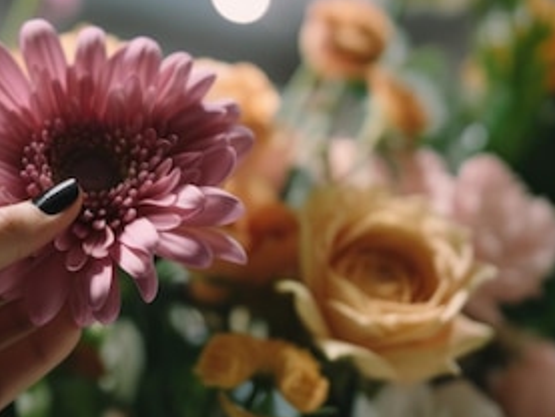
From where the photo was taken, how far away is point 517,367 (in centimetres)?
55

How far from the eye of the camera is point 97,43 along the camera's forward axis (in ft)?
1.06

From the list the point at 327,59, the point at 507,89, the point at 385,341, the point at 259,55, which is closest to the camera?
the point at 385,341

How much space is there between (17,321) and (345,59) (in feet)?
1.07

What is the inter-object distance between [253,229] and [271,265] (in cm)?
2

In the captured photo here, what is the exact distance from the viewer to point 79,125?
33cm

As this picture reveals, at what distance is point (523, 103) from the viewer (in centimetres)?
70

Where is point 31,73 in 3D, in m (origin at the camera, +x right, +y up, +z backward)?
(-0.09, 0.05, -0.32)

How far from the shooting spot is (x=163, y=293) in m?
0.46

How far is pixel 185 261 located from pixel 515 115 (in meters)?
0.47

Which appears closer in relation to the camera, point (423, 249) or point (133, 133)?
point (133, 133)

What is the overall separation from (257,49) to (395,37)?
119 inches

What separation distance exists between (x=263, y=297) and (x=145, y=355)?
0.24ft

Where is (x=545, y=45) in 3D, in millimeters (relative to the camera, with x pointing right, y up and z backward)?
(215, 133, -722)

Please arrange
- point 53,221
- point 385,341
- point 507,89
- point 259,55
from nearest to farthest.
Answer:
point 53,221, point 385,341, point 507,89, point 259,55

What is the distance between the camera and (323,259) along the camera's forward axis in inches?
16.8

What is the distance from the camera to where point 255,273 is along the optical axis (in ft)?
1.45

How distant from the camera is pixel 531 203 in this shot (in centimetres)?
57

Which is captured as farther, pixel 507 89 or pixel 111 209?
pixel 507 89

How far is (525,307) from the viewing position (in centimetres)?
63

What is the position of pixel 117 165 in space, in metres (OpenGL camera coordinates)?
(-0.06, 0.02, -0.33)

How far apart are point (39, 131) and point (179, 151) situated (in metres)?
0.06

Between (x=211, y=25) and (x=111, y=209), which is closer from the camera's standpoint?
(x=111, y=209)
